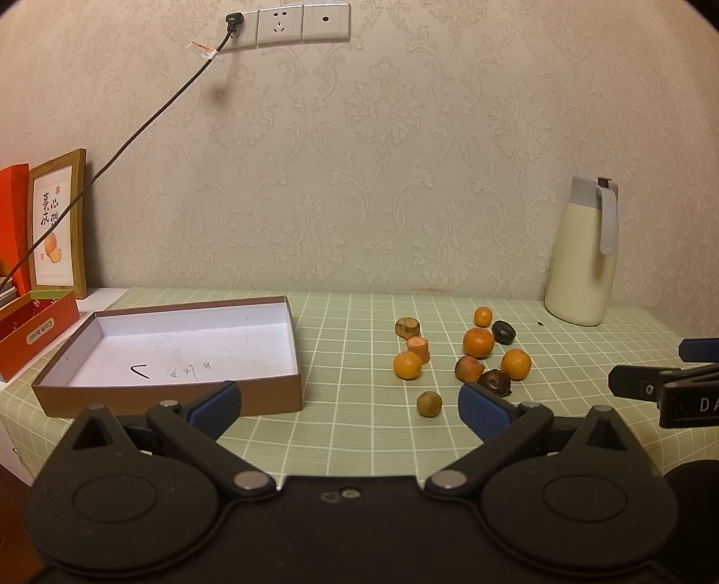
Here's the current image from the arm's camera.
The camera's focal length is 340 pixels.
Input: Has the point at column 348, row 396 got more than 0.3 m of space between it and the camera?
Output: yes
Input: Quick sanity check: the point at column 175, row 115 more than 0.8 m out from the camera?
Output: no
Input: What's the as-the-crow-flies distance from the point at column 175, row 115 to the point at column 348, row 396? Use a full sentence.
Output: distance from the point at column 175, row 115 to the point at column 348, row 396 is roughly 0.634 m
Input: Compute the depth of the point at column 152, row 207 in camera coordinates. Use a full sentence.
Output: From the lens, the point at column 152, row 207 is about 0.616 m away.
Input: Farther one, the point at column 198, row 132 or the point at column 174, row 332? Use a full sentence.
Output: Between the point at column 174, row 332 and the point at column 198, row 132, the one that lies farther from the camera is the point at column 198, row 132.
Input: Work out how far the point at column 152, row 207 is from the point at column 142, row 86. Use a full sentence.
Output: The estimated distance from the point at column 142, row 86 to the point at column 152, row 207 is 0.290 m.
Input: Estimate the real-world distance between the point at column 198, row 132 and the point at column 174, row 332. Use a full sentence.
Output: From the point at column 198, row 132 to the point at column 174, row 332 it is 0.397 m.
